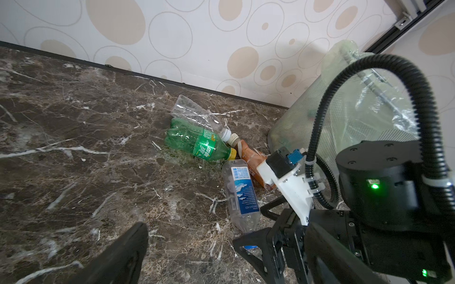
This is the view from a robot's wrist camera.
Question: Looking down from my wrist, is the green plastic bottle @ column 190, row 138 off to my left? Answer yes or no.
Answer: yes

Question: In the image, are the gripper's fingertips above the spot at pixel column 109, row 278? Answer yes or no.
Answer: yes

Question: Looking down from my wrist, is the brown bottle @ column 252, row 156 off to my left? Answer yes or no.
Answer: no

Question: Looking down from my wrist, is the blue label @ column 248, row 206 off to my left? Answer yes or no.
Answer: no

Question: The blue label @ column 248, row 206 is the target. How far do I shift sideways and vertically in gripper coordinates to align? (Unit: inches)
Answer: right by 1.9 in, down by 6.1 in

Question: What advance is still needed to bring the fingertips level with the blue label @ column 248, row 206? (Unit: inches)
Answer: 6.3 in

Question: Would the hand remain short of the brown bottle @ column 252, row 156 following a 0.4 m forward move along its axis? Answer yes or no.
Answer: no

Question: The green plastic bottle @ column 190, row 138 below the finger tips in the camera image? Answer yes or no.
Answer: no

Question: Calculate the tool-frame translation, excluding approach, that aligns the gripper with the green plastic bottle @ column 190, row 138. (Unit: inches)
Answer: left by 2.7 in, down by 2.1 in

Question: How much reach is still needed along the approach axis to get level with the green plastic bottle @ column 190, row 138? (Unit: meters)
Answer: 0.234 m

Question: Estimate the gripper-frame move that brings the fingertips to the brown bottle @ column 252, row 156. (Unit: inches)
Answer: right by 2.8 in, down by 4.7 in, forward by 10.9 in

